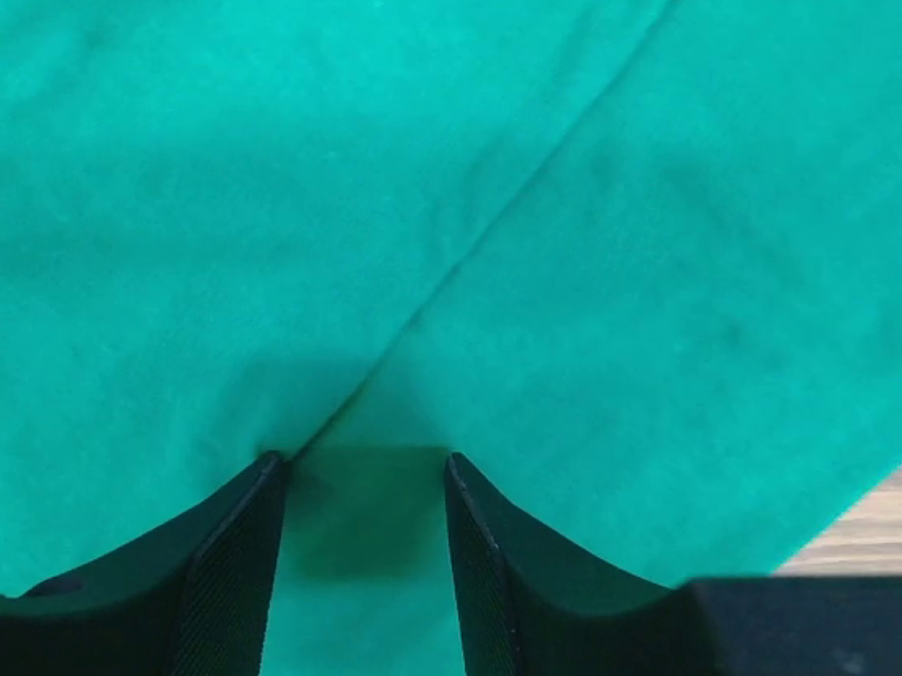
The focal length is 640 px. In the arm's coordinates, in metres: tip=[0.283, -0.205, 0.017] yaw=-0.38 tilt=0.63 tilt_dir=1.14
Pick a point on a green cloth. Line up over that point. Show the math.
Green cloth: pixel (572, 239)
Spot straight below the gripper: (360, 465)
Gap right in the picture ≈ 0.047 m
Gap up in the picture ≈ 0.052 m
Picture right, in the arm's axes = (cos(yaw), sin(yaw)) = (cos(-0.38), sin(-0.38)) = (0.929, -0.371)
Picture up, in the arm's axes = (-sin(yaw), cos(yaw)) = (0.371, 0.929)
Move = gap right × picture right + gap up × picture up = 0.047 × (0.929, -0.371) + 0.052 × (0.371, 0.929) = (0.063, 0.031) m
Target = tip + move = (0.283, -0.205) + (0.063, 0.031) = (0.346, -0.174) m
Distance to move = √(0.063² + 0.031²) = 0.070 m
Already lined up (within 0.02 m)? 0.070 ≥ 0.02, so no
